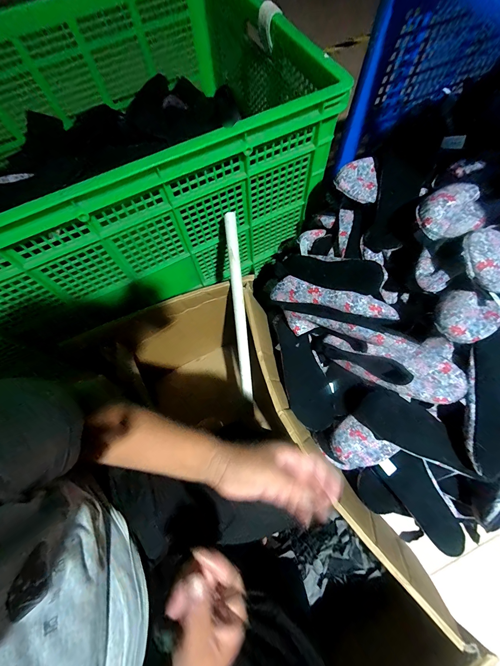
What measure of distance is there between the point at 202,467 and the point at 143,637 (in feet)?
0.662

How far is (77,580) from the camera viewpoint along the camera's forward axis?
0.778 ft

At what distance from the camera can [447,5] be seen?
1.480ft

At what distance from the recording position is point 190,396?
778 mm

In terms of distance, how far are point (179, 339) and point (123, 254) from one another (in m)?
0.247

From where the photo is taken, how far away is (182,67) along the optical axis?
2.905ft

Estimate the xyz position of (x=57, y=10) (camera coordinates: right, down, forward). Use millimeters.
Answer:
(-428, -721, 620)

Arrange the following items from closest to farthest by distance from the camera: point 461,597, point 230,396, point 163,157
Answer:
point 163,157
point 230,396
point 461,597

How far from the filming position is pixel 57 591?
218 millimetres

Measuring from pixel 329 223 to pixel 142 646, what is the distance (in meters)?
0.748

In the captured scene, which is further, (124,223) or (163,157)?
(124,223)

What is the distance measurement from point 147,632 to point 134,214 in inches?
23.76

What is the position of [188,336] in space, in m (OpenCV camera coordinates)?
(-0.160, 0.008, 0.725)

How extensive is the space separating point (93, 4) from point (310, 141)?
63.9cm

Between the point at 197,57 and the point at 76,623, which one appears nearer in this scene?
the point at 76,623

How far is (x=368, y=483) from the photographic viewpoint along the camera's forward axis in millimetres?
582

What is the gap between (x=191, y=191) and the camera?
0.517 m

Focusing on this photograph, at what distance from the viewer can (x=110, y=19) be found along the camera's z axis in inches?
27.56

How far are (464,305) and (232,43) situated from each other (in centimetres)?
88.9

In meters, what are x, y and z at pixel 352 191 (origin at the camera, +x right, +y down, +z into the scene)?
(0.199, -0.276, 0.541)

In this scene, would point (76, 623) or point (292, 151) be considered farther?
point (292, 151)

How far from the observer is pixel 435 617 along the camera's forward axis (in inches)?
15.71

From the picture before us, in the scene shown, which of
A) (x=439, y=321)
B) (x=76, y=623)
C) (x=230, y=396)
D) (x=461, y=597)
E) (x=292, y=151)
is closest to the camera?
(x=76, y=623)
